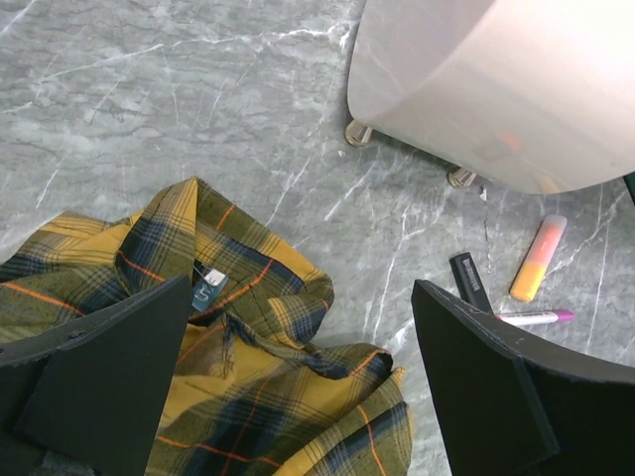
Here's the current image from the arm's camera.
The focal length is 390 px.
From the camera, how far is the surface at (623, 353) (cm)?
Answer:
48.8cm.
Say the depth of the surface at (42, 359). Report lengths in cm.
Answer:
7.1cm.
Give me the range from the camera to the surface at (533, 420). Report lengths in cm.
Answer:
6.7cm.
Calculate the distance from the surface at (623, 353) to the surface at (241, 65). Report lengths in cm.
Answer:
56.4cm.
